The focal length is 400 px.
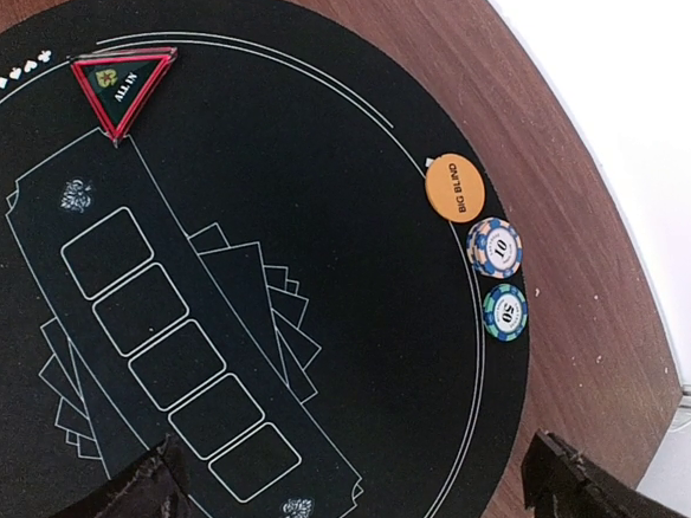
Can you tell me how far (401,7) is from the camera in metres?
0.28

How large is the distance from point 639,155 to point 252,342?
39.1 cm

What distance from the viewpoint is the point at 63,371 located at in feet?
0.57

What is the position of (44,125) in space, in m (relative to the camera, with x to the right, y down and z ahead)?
(-0.174, -0.075, 0.178)

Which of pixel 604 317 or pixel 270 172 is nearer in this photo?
pixel 270 172

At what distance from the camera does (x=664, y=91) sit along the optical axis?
25.8 cm

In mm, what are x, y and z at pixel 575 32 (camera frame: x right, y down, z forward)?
(216, -212, 292)

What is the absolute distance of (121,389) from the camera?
18.4 centimetres

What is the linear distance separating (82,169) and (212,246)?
88 millimetres

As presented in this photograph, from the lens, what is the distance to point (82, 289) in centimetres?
18.1

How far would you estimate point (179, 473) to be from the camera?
3.50 inches

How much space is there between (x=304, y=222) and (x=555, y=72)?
0.996ft

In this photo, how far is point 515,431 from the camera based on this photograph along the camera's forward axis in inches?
10.69

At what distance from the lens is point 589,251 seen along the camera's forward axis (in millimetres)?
324

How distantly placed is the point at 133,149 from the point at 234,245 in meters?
0.08

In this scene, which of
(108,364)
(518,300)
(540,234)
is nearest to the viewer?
(108,364)

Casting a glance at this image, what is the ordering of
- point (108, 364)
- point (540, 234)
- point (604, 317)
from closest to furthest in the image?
point (108, 364)
point (540, 234)
point (604, 317)

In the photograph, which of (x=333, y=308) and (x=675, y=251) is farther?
(x=675, y=251)

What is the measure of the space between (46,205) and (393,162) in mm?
212

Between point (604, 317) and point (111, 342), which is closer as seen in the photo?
point (111, 342)

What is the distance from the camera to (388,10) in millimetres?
271

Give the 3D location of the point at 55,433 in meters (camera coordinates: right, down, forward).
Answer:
(-0.159, 0.096, 0.166)

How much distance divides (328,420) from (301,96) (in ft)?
0.65
